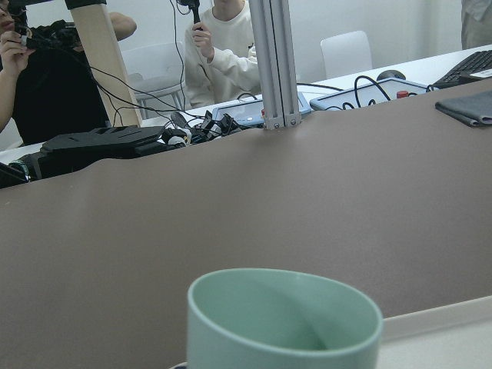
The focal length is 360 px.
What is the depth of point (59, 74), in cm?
139.2
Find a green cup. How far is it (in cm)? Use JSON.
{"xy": [255, 318], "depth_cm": 16.7}
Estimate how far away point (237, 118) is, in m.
1.050
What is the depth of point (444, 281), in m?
0.295
